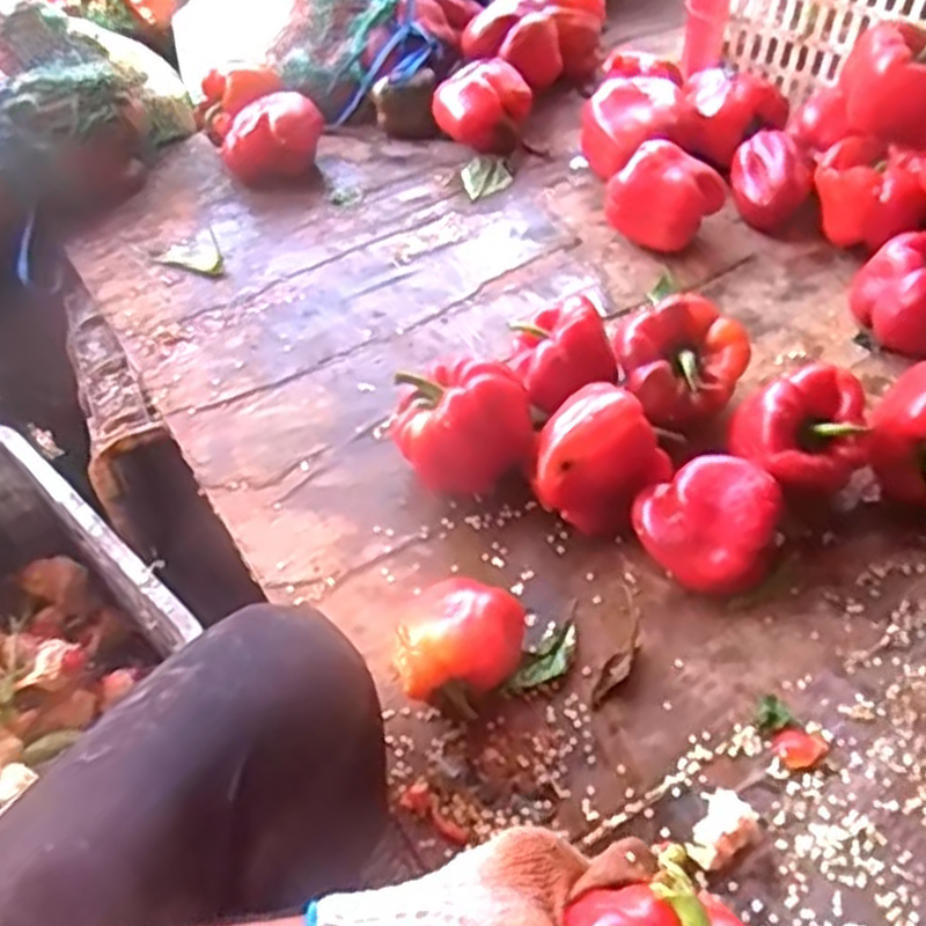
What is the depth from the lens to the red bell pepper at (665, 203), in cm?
84.6
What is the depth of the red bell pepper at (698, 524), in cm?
62.6
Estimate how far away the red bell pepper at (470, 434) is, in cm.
67.2
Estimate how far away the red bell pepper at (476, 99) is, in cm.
97.3
